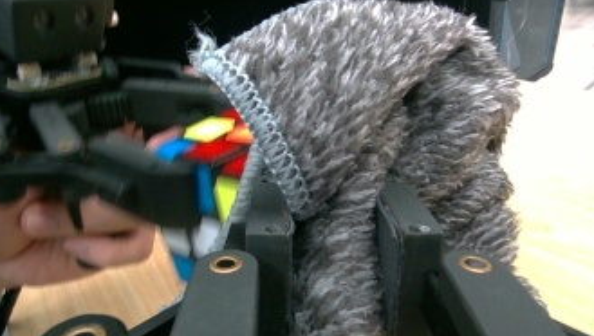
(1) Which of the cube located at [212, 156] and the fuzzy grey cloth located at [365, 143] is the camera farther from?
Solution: The cube sits farther back.
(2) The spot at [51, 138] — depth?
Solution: Around 13.2 cm.
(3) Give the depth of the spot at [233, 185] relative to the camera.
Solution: Looks like 11.6 cm.
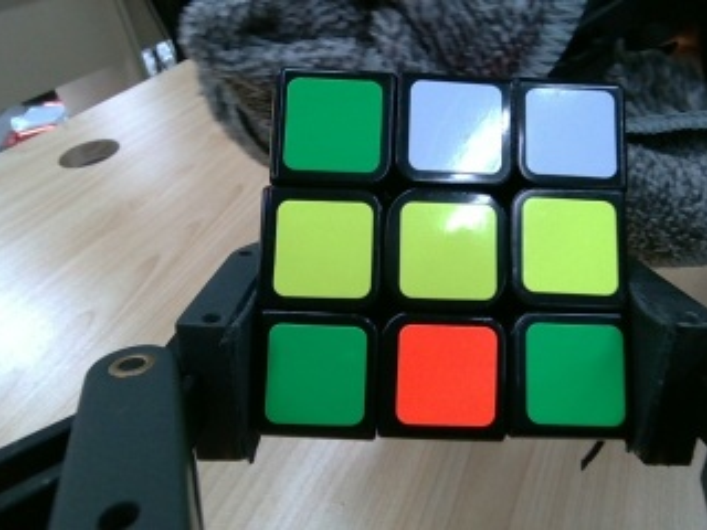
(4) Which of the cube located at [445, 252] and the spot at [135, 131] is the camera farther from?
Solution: The spot at [135, 131] sits farther back.
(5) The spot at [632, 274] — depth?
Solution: Around 8.6 cm.
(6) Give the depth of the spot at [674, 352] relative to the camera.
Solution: Looks like 6.8 cm.
